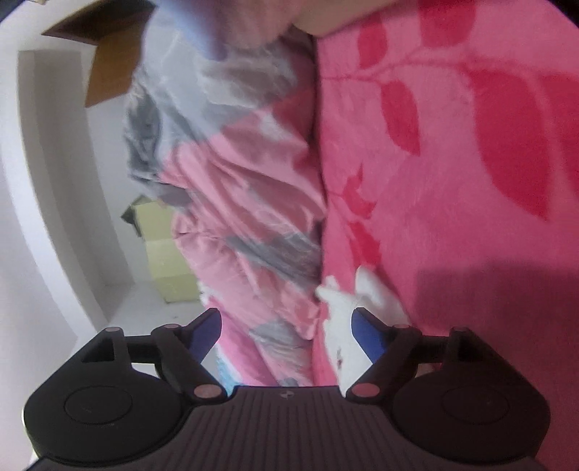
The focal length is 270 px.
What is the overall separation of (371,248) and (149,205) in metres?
2.154

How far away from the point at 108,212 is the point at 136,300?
975 mm

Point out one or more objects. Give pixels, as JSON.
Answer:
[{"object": "white garment", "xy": [344, 326]}]

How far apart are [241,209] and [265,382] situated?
59.6 cm

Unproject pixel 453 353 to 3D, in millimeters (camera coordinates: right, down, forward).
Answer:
(55, 35, 73)

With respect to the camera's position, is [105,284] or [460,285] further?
[105,284]

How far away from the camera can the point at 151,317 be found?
234.9 centimetres

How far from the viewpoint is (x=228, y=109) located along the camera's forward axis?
0.992 feet

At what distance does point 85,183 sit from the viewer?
7.001ft

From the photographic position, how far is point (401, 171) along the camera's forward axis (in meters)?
0.152

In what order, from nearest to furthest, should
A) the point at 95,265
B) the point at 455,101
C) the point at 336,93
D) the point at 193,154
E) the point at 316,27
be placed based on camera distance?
the point at 455,101 < the point at 316,27 < the point at 336,93 < the point at 193,154 < the point at 95,265

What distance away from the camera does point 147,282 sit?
110.26 inches

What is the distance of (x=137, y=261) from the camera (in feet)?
8.725

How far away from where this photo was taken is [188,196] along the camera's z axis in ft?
1.875

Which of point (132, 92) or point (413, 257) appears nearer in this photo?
point (413, 257)

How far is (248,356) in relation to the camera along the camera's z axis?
773 mm

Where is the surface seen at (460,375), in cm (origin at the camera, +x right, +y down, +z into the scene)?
(4.7, 3.5, 5.8)

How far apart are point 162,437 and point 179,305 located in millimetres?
2706
